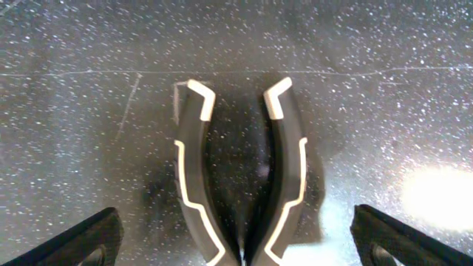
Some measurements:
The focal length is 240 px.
How much approach distance remains between the fingertips and the pliers @ (196, 170)? (Unit: m) Round it.
0.01 metres.
lateral/vertical alignment correction for the pliers @ (196, 170)
(Unit: m) Round it.
Left 0.02 metres, up 0.02 metres.
